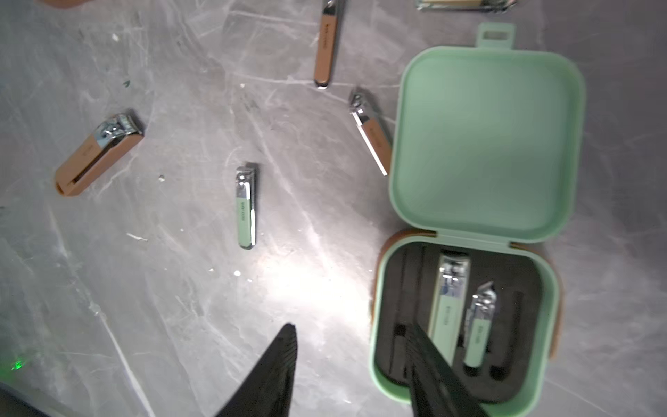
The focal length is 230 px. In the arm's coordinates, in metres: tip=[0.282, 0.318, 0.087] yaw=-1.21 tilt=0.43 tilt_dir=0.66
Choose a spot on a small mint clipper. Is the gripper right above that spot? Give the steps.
Small mint clipper: pixel (246, 172)
Spot straight below the gripper: (354, 272)
Offset right in the image ≈ -0.078 m
Offset up in the image ≈ 0.068 m
Image right, in the arm's axes = (cos(yaw), sin(yaw)) = (cos(-1.21), sin(-1.21)) = (0.353, -0.936)
Image up, in the arm's axes = (-sin(yaw), cos(yaw)) = (0.936, 0.353)
Move = offset right × image right + offset up × image up = -0.078 × (0.353, -0.936) + 0.068 × (0.936, 0.353) = (0.036, 0.097) m
Goal = tip + move = (0.282, 0.318) + (0.036, 0.097) = (0.318, 0.415) m
Length of the move = √(0.036² + 0.097²) = 0.103 m
Lined up (within 0.02 m)? 0.103 ≥ 0.02, so no
